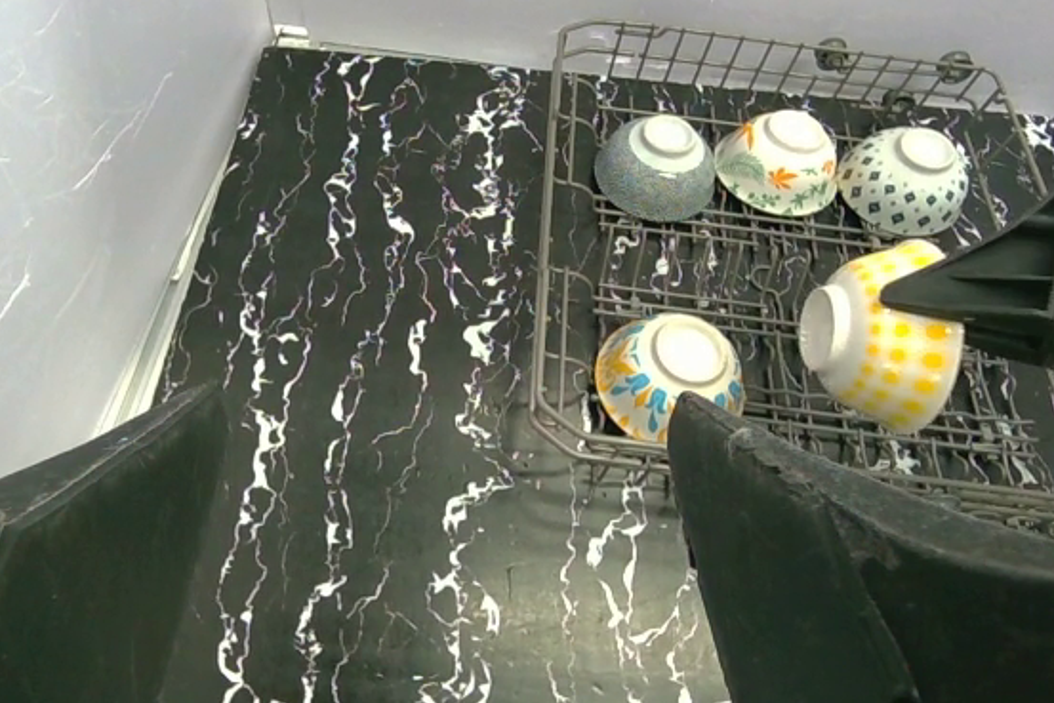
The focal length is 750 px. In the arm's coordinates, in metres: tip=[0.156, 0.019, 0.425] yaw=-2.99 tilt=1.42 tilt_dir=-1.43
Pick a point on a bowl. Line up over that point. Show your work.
Bowl: at (656, 357)
Going straight down, the gripper lands at: (418, 654)
Offset right in the image ≈ 0.170 m
Offset up in the image ≈ 0.197 m
Image right, in the arm's axes = (cos(yaw), sin(yaw)) = (cos(-2.99), sin(-2.99)) = (-0.989, -0.151)
Image up, in the arm's axes = (-sin(yaw), cos(yaw)) = (0.151, -0.989)
Move = offset right · image right + offset up · image up = 0.170 · (-0.989, -0.151) + 0.197 · (0.151, -0.989) = (-0.138, -0.221) m
Target = tip + move = (0.156, 0.019) + (-0.138, -0.221) = (0.018, -0.202) m
Length of the move = √((-0.138)² + (-0.221)²) = 0.261 m
Lined up already (within 0.02 m)? 0.261 ≥ 0.02, so no
